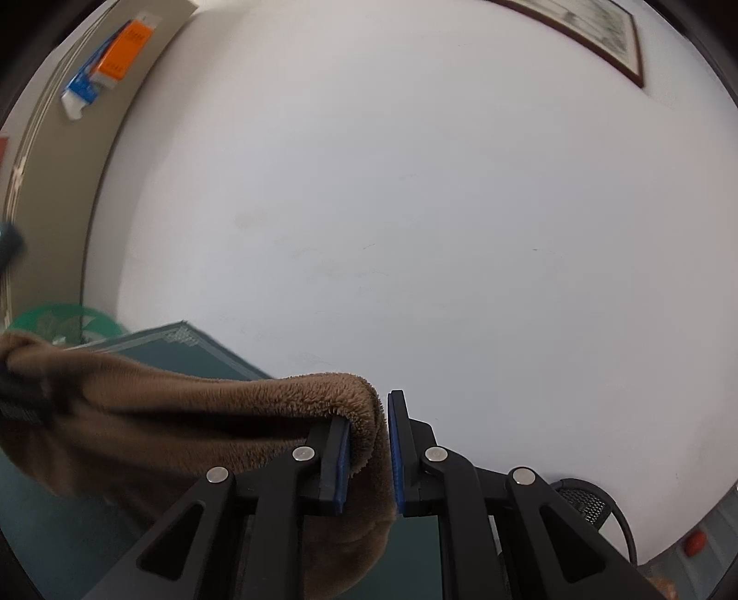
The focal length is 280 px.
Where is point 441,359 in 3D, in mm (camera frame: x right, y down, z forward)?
(133, 74, 533)

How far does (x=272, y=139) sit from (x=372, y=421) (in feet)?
2.068

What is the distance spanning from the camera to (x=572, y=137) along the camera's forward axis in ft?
1.298

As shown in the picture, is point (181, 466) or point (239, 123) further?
point (239, 123)

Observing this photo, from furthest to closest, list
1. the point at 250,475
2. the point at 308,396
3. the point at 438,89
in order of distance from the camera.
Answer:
1. the point at 438,89
2. the point at 308,396
3. the point at 250,475

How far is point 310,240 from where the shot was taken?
20.94 inches

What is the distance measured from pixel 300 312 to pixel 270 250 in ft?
0.475

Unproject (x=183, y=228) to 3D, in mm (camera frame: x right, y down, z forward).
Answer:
(-484, -238, 584)

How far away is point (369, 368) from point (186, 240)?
1.815 feet

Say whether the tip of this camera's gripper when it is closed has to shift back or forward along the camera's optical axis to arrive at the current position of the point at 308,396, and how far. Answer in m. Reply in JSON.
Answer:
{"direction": "back", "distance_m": 0.031}

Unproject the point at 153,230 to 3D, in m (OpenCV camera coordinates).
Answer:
(-0.625, -0.259, 0.606)

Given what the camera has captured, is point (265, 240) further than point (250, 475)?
Yes

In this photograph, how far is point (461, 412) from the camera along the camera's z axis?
0.545m

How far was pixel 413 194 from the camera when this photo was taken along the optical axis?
482mm

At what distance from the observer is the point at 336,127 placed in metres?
0.477

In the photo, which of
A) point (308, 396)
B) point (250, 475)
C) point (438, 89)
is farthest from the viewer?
point (438, 89)

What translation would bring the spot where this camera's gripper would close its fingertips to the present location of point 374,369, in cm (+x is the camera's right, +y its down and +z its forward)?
(0.2, 5.8, 42.8)

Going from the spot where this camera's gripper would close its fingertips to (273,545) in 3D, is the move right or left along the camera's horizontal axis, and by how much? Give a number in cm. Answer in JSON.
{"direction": "left", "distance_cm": 2.2}

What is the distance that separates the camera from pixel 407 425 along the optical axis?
3.66 inches

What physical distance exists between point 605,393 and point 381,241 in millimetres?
599

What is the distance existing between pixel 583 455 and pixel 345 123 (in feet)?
3.069

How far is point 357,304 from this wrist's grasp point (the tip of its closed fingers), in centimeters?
41.8

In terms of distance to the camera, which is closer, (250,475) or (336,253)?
(250,475)

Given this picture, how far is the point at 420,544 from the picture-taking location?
0.291 meters

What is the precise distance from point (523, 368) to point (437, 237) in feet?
1.007

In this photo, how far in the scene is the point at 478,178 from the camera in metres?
0.454

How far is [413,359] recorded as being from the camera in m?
0.541
